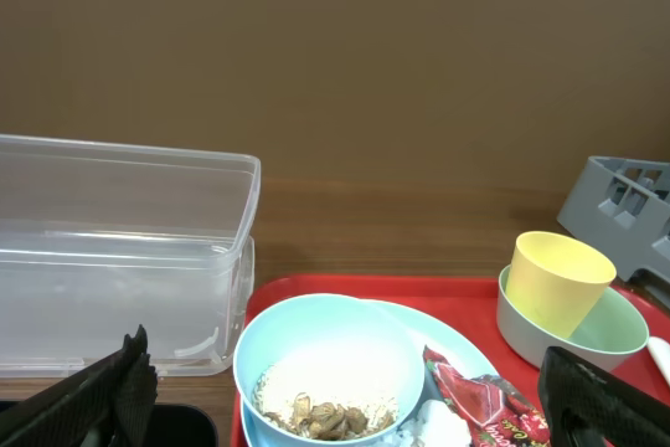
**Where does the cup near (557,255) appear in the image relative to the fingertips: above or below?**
above

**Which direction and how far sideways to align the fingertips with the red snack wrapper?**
10.4 cm to the right

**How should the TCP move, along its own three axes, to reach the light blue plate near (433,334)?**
7.3 cm to the right, 15.9 cm down, 19.2 cm forward

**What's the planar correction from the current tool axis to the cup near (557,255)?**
18.5 cm to the right, 10.6 cm down

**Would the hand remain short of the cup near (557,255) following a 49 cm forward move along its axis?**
no

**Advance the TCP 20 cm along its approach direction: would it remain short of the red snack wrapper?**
no

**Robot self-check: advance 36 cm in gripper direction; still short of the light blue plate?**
no

